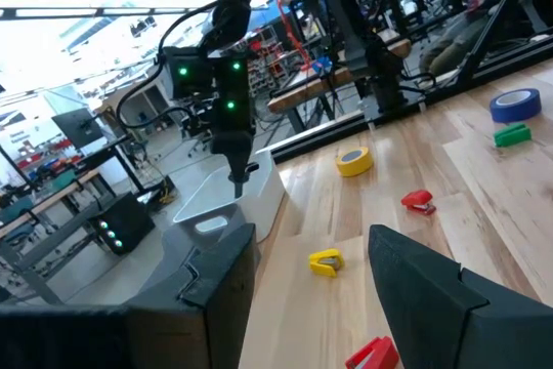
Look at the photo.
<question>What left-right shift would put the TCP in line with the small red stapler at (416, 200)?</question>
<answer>Estimate: 14.4cm right.</answer>
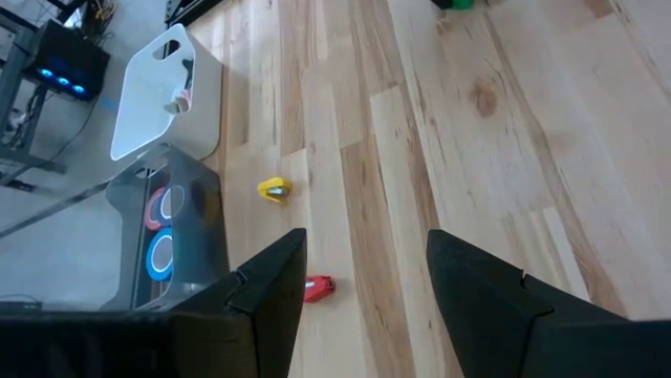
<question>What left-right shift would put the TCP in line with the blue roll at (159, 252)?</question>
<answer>Estimate: 22.1cm left.</answer>
